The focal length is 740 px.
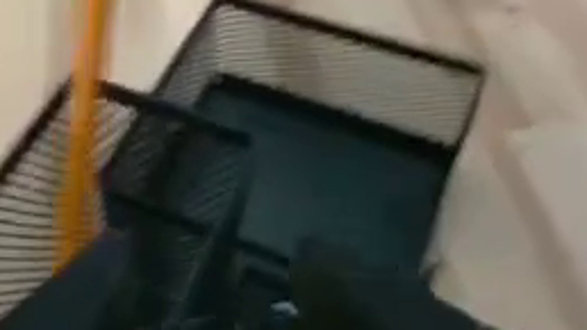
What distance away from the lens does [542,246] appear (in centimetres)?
29.9

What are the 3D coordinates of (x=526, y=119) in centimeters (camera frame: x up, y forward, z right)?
(2.0, 34.0, 9.7)

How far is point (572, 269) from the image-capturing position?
293 millimetres

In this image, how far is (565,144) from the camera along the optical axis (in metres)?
0.33

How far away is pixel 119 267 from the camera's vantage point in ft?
0.29

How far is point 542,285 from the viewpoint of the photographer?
287mm

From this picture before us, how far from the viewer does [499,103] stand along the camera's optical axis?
344 millimetres

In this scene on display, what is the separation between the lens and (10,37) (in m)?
0.34

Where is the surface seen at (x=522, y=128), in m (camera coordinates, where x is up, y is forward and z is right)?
(0.016, 0.337, 0.094)

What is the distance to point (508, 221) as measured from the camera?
304 mm

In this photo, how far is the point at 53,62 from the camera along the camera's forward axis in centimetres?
33.0
